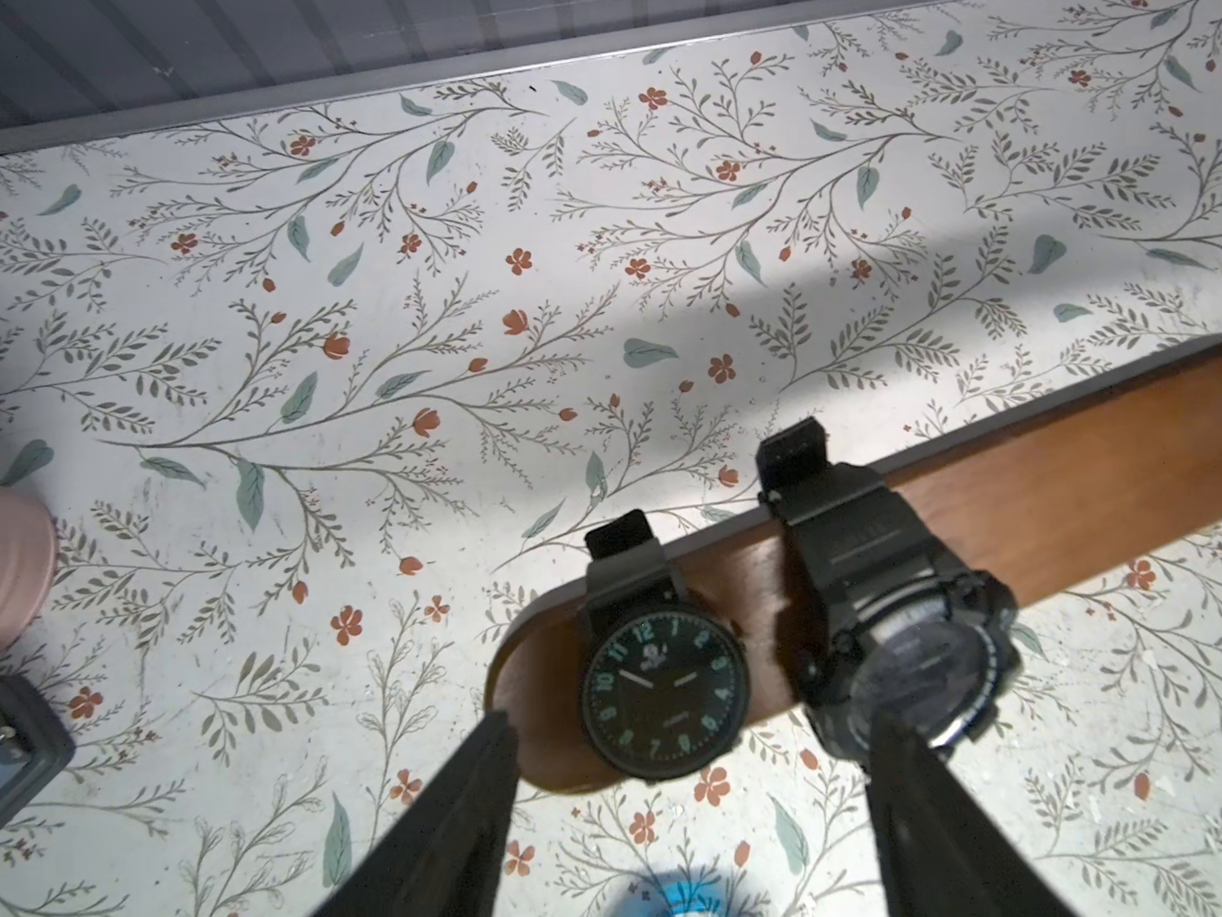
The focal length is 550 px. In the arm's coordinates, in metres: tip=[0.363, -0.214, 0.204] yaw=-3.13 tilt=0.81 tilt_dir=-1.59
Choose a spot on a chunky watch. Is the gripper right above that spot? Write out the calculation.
Chunky watch: pixel (662, 687)
Spot straight below the gripper: (676, 713)
Gap right in the picture ≈ -0.004 m
Gap up in the picture ≈ 0.005 m
Picture right, in the arm's axes = (cos(yaw), sin(yaw)) = (cos(-3.13), sin(-3.13)) = (-1.000, -0.012)
Picture up, in the arm's axes = (-sin(yaw), cos(yaw)) = (0.012, -1.000)
Move = gap right × picture right + gap up × picture up = -0.004 × (-1.000, -0.012) + 0.005 × (0.012, -1.000) = (0.004, -0.005) m
New position = tip + move = (0.363, -0.214) + (0.004, -0.005) = (0.367, -0.219) m
Length of the move = √(0.004² + (-0.005)²) = 0.006 m
Lined up (within 0.02 m)? 0.006 < 0.02, so yes
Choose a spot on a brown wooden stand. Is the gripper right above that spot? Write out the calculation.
Brown wooden stand: pixel (1070, 482)
Spot straight below the gripper: (676, 713)
Gap right in the picture ≈ 0.101 m
Gap up in the picture ≈ 0.050 m
Picture right, in the arm's axes = (cos(yaw), sin(yaw)) = (cos(-3.13), sin(-3.13)) = (-1.000, -0.012)
Picture up, in the arm's axes = (-sin(yaw), cos(yaw)) = (0.012, -1.000)
Move = gap right × picture right + gap up × picture up = 0.101 × (-1.000, -0.012) + 0.050 × (0.012, -1.000) = (-0.100, -0.051) m
New position = tip + move = (0.363, -0.214) + (-0.100, -0.051) = (0.263, -0.265) m
Length of the move = √((-0.100)² + (-0.051)²) = 0.112 m
Lined up (within 0.02 m)? 0.112 ≥ 0.02, so no
